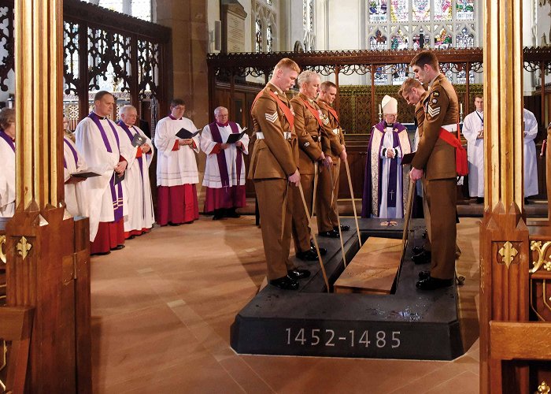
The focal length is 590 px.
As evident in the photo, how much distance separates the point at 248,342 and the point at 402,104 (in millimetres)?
10398

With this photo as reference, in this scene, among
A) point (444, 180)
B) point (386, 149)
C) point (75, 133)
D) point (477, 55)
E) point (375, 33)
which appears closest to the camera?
point (444, 180)

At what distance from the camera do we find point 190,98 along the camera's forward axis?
9344 millimetres

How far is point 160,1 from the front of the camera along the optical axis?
919 cm

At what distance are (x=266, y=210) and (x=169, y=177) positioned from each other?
4152 mm

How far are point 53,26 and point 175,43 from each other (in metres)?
7.39

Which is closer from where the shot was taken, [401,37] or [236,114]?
[236,114]

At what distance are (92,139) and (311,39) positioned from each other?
1087 cm

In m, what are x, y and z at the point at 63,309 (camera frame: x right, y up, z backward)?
(-0.79, -0.42, -2.21)

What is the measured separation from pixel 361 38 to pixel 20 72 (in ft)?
51.8

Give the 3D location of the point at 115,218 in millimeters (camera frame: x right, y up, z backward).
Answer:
(-1729, -234, -6418)

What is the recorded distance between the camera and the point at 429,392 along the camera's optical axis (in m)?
2.73

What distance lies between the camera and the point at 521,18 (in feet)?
6.59

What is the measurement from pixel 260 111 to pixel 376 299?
1515 mm

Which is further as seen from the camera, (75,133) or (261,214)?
(75,133)

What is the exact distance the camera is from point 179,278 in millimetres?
5051

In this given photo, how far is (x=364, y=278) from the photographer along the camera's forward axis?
4492mm

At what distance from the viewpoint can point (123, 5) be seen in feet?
35.3

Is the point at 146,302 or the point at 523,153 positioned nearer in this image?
the point at 523,153

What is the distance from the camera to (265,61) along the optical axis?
31.2 ft

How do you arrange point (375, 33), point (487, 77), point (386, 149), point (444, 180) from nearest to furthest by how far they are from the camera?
point (487, 77) → point (444, 180) → point (386, 149) → point (375, 33)

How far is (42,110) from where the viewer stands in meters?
2.10

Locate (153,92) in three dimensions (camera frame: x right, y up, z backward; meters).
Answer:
(-1.84, 1.58, -9.00)
